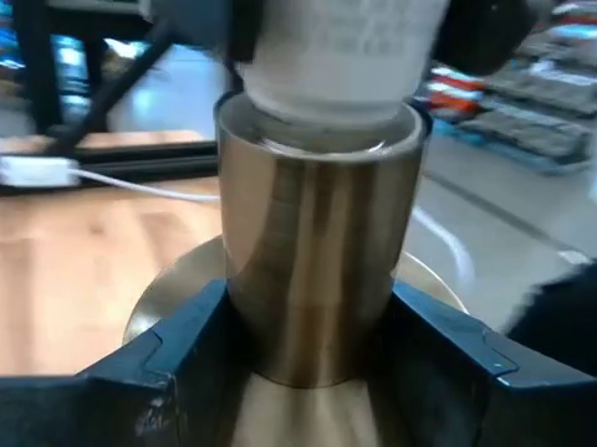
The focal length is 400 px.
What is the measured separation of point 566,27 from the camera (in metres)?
2.55

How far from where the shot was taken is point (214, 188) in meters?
0.45

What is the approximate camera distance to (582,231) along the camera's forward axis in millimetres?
2136

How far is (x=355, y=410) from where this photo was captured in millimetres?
89

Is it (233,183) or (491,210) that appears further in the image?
(491,210)

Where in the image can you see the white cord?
[123, 184]

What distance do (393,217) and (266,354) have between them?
0.137 feet

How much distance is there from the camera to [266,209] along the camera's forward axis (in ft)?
0.22

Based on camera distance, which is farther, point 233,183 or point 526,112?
point 526,112

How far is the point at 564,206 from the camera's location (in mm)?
2394

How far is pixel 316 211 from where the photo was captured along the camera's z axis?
0.209ft

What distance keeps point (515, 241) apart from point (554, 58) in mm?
1440

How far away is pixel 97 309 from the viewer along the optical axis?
271 millimetres

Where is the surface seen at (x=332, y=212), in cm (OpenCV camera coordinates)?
(0.5, -0.2, 6.4)

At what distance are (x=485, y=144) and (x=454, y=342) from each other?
328.6cm

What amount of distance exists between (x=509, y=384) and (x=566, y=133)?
313.3 centimetres

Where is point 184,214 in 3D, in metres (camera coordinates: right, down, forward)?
(-0.113, -0.009, 0.392)

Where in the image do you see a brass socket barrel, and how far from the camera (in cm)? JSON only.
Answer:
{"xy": [309, 248], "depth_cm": 6.8}

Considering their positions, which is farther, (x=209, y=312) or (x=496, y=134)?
(x=496, y=134)
